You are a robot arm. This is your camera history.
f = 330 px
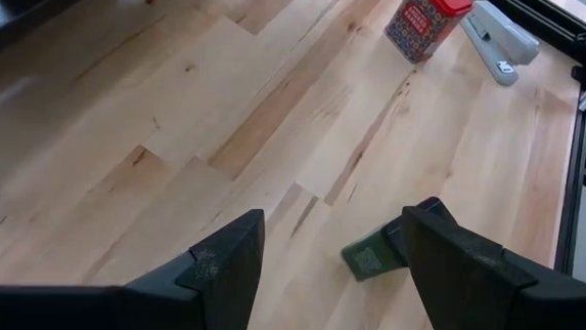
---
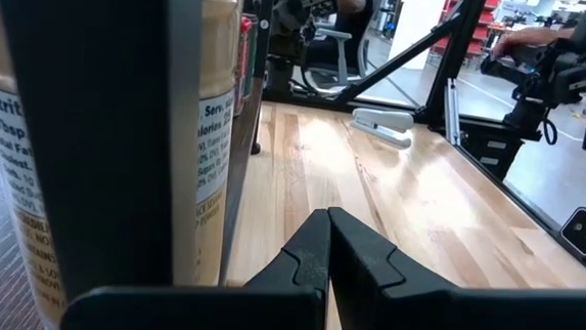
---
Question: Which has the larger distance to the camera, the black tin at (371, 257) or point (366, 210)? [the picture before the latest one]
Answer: Point (366, 210)

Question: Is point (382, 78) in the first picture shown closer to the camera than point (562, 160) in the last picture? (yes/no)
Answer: Yes

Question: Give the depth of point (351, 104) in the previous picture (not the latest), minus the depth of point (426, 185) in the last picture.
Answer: -122 mm

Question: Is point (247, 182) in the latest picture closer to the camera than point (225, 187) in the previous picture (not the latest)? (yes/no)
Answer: No

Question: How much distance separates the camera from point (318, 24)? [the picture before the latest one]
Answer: 415 mm

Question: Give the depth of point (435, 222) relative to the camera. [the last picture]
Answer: 407 mm

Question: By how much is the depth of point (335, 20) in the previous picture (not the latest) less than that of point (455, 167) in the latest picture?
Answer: 145 mm

